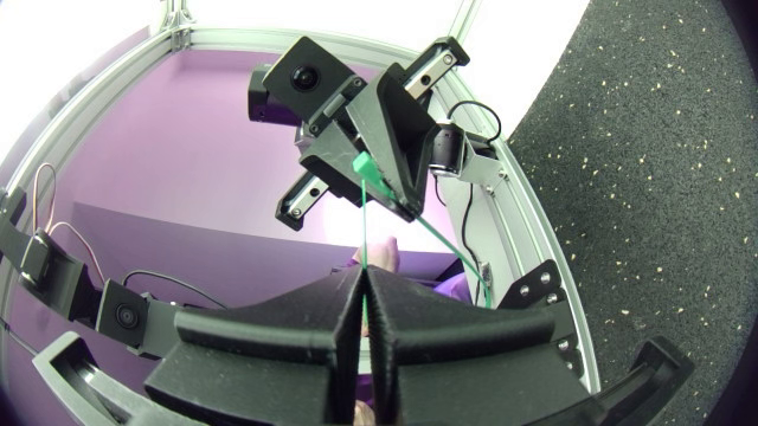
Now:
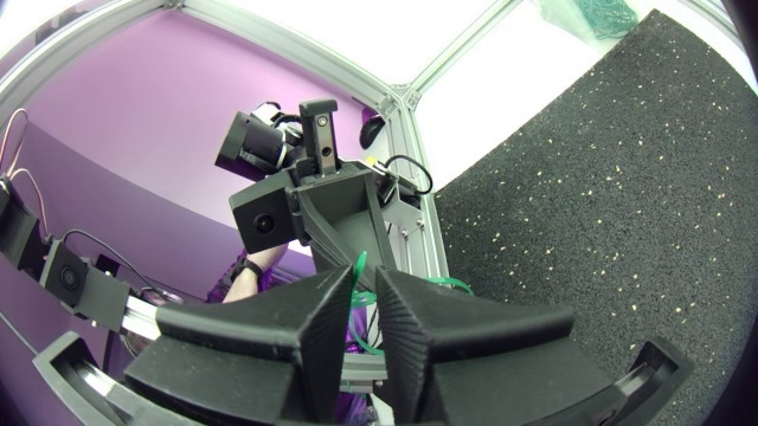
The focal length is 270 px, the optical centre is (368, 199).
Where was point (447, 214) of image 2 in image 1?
[527, 157]
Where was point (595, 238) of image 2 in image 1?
[680, 131]
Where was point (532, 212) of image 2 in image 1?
[612, 125]
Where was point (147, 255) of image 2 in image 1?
[231, 291]
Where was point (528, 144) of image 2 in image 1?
[582, 58]
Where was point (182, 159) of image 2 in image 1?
[243, 190]
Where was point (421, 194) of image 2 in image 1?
[492, 141]
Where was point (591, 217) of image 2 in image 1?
[669, 110]
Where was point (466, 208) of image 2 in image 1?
[544, 144]
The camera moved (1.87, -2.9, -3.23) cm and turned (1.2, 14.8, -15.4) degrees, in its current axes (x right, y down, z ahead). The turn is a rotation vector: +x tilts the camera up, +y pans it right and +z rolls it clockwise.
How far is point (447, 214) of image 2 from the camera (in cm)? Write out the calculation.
In image 1: (527, 157)
Lens distortion: too large to triangulate
Estimated depth ≈ 45.1 cm
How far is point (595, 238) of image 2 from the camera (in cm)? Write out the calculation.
In image 1: (680, 131)
Lens distortion: too large to triangulate
Estimated depth ≈ 22.4 cm
